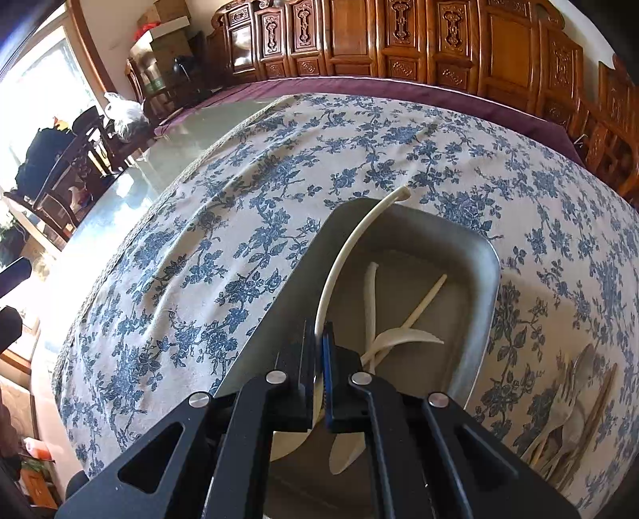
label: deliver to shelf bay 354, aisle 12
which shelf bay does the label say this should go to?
bay 354
Looking at this photo, is the point at (354,406) or the pale chopstick near (425,301) farther from where the picture was taken?
The pale chopstick near (425,301)
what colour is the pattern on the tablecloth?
the floral pattern is blue on a white background.
is the metal tray near (493,263) further away than 26 centimeters from cam
No
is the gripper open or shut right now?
it looks closed
Is it the point at (503,195) or the point at (282,365) that's farther from the camera?
The point at (503,195)
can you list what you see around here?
there's a grey tray with pale utensils in it, a floral tablecloth, some forks and spoons to the side, carved wooden chairs and a plastic bag.
